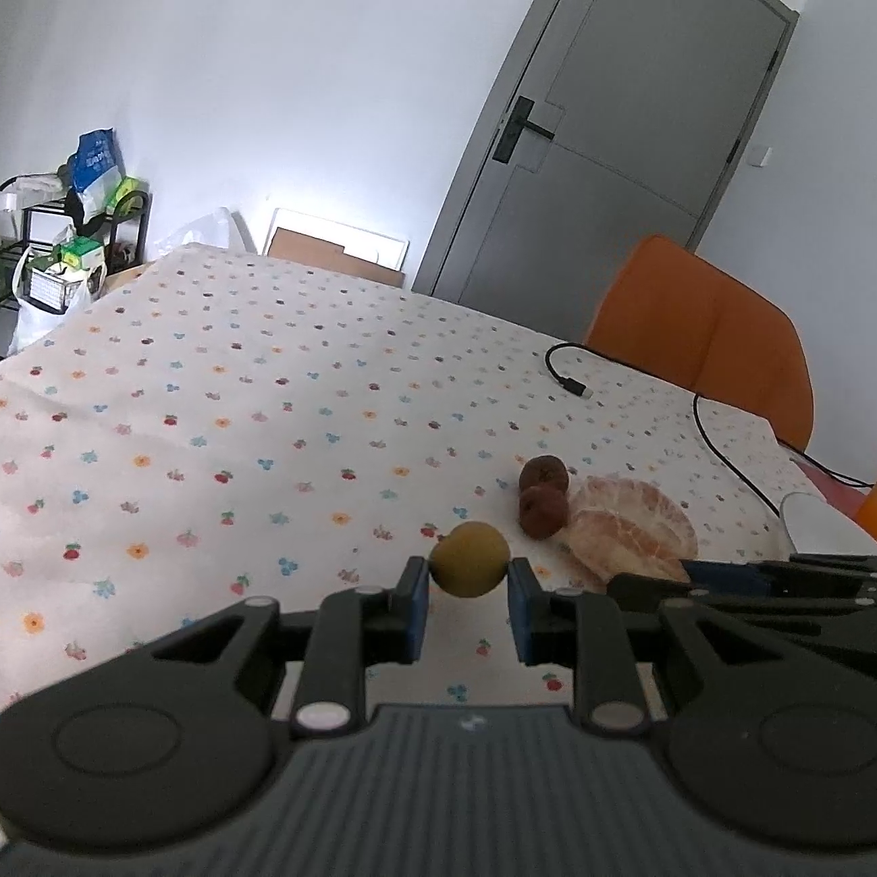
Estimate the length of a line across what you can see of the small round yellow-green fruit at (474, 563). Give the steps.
Physical span ~ 2.2 cm
Endpoints: (447, 534), (494, 586)
Span in the image = sqrt((494 - 447)**2 + (586 - 534)**2) = 70 px
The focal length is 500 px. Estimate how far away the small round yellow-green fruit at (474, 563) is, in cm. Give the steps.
Depth = focal length * physical span / span in the image = 500 * 2.2 / 70 = 15.7 cm
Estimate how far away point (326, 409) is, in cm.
25.7
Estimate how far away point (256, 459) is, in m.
0.206
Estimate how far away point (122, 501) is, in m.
0.156
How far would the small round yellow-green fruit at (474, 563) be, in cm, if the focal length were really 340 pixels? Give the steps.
Depth = focal length * physical span / span in the image = 340 * 2.2 / 70 = 10.7 cm
